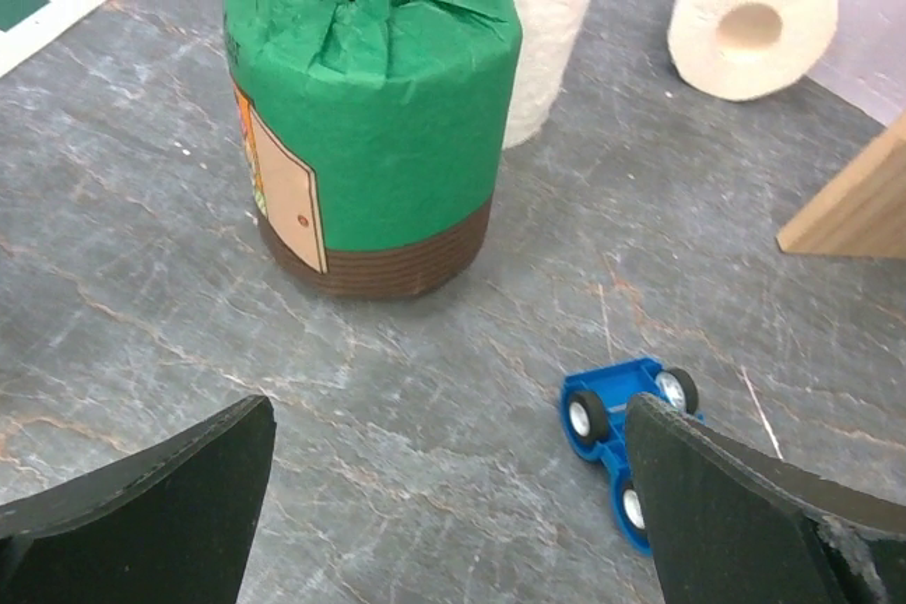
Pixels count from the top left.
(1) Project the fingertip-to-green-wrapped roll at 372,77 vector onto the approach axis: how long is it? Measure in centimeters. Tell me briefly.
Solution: 10.8 cm forward.
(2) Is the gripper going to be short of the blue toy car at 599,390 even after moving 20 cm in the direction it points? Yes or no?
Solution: no
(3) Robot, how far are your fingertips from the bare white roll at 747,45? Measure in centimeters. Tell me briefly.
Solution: Around 39.4 cm to the bare white roll at 747,45.
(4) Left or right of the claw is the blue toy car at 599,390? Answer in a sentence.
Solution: The answer is right.
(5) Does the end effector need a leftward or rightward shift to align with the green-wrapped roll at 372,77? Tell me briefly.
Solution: Going by the photo, left.
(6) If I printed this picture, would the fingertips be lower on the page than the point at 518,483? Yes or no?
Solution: No.
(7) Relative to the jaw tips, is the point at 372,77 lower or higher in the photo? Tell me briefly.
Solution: The point at 372,77 is higher in the photo.
